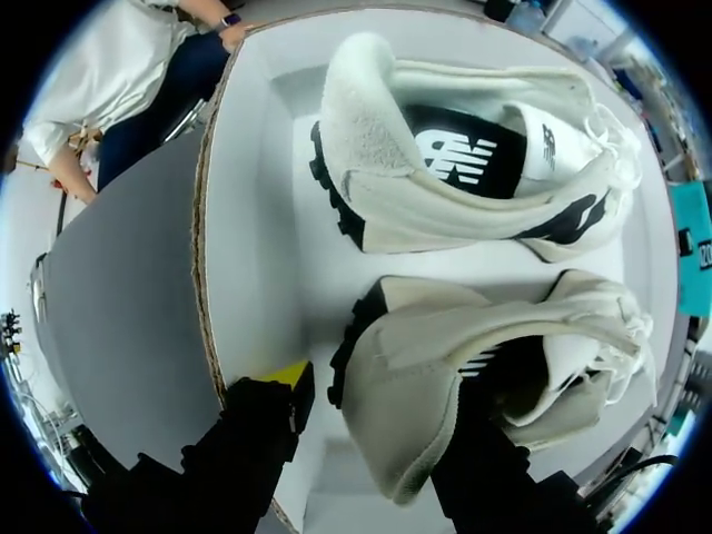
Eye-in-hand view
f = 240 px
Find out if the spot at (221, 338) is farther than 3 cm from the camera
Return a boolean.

True

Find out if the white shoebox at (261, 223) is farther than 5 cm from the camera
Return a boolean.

True

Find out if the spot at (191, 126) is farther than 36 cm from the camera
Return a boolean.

True

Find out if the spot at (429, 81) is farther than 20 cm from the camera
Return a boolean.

False

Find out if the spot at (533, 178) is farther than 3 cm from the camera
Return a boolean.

True

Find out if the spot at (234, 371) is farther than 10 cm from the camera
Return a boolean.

False

